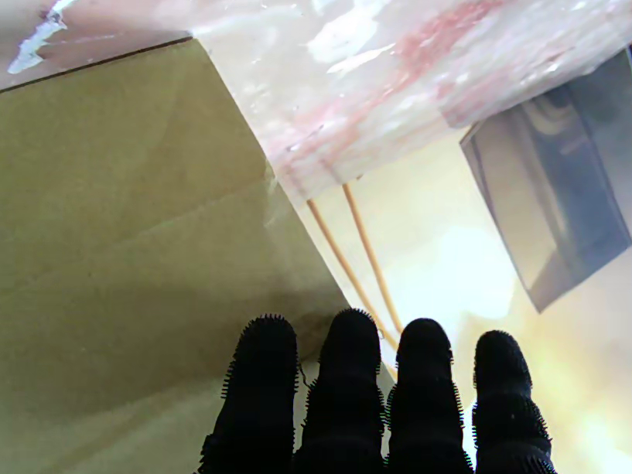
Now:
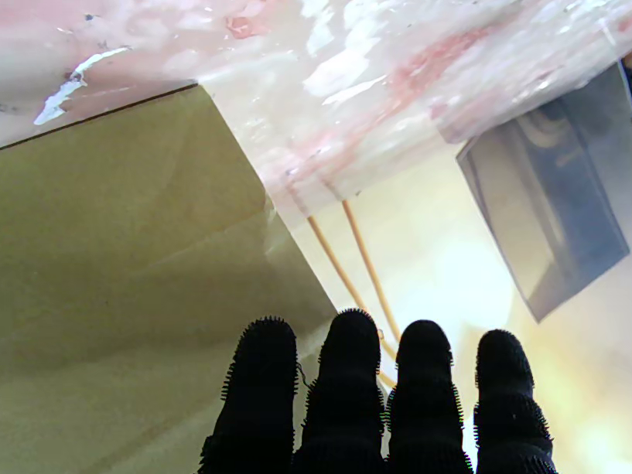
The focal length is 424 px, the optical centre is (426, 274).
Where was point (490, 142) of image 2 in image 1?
[495, 128]
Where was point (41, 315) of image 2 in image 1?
[16, 287]
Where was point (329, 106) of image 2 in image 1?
[334, 75]
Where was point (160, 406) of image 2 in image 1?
[148, 389]
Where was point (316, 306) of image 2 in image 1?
[318, 286]
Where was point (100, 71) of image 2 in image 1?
[81, 12]
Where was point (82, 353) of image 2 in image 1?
[62, 330]
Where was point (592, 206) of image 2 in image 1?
[596, 196]
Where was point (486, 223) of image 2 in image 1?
[489, 210]
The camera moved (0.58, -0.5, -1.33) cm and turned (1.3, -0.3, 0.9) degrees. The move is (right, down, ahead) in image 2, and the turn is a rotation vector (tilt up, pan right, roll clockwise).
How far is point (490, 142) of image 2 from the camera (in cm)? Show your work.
Same point in image 1: (495, 128)
Lens distortion: small
Without the rotation = (495, 128) rotated by (-1.3, 0.3, -0.9) degrees = (495, 137)
Parallax in x = 495 - 490 = 5 px, too small to triangulate
Estimated depth ≈ 83.4 cm
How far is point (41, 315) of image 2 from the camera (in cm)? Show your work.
Same point in image 1: (16, 287)
Lens distortion: too large to triangulate
Estimated depth ≈ 13.8 cm
